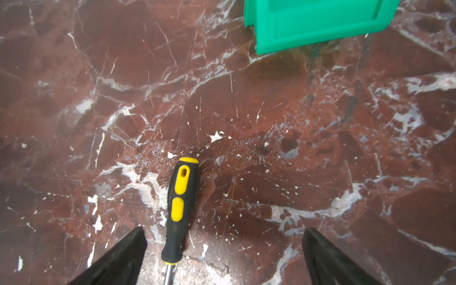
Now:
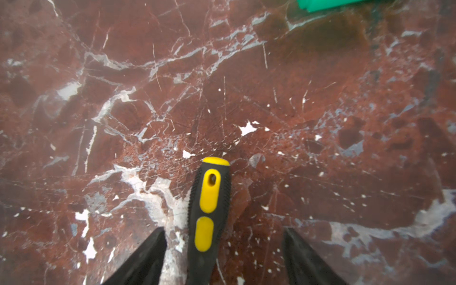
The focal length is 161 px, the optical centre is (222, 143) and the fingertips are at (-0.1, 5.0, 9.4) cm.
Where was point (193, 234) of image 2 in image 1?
[170, 210]
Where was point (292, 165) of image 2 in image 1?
[246, 164]
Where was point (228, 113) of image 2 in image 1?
[202, 125]
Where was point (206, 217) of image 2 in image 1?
[178, 197]
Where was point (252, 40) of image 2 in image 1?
[222, 70]
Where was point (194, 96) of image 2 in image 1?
[178, 111]
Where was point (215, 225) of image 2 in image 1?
[185, 203]
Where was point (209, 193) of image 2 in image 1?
[181, 182]
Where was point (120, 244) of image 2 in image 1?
[120, 220]
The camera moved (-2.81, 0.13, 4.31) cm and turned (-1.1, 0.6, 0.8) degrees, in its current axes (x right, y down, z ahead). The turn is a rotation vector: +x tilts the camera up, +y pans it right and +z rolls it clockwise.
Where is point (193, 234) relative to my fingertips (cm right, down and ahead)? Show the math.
In image 1: (170, 210)
Lens distortion: small
Without the rotation = (170, 210) rotated by (1.1, -0.6, -0.8) degrees = (169, 207)
Shift in y = 207 - 234 = -27 px
Pixels from centre = 207 - 143 = 64 px
Depth = (focal length · move down - pixels from centre · move ahead) / shift = (161 · 0.13 - 64 · 4.31) / (-27) = (20.93 - 275.84) / (-27) = -254.91 / (-27) = 9.4 cm
Right of the camera ≈ -1.7 cm
Down from the camera ≈ 5.0 cm
From the fingertips = (right, down, depth) - fingertips = (-1.7, 5.0, 9.4) - (-0.1, 5.0, 9.4) = (-1.6, 0.0, 0.0) cm
If I closed now, would that point be between the fingertips? yes
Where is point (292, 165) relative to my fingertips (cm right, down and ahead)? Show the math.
In image 1: (246, 164)
Lens distortion: small
Without the rotation = (246, 164) rotated by (1.1, -0.6, -0.8) degrees = (244, 161)
Shift in x = 244 - 292 = -48 px
Pixels from centre = 244 - 222 = 22 px
Depth = (focal length · move right - pixels from centre · move ahead) / shift = (161 · (-2.81) - 22 · 4.31) / (-48) = (-452.41 - 94.82) / (-48) = -547.23 / (-48) = 11.4 cm
Right of the camera = (x - centre x) · depth / focal length = (292 - 222) · 11.4 / 161 = 5.0 cm
Down from the camera = (y - centre y) · depth / focal length = (165 - 143) · 11.4 / 161 = 1.6 cm
From the fingertips = (right, down, depth) - fingertips = (5.0, 1.6, 11.4) - (-0.1, 5.0, 9.4) = (5.1, -3.4, 2.0) cm
If I closed now, would that point be between the fingertips? no
